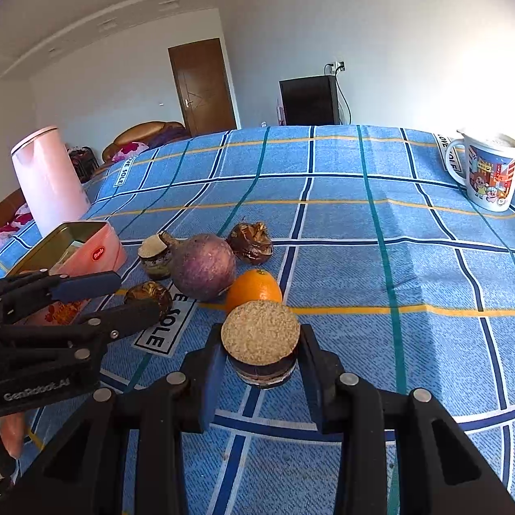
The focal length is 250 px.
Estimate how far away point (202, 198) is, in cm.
33.2
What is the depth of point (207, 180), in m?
0.370
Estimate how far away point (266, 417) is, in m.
0.110
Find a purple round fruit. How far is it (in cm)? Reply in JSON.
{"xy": [203, 266], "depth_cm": 15.8}
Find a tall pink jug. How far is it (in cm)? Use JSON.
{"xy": [52, 188], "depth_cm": 34.0}
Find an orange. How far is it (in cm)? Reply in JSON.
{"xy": [255, 284], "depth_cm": 13.9}
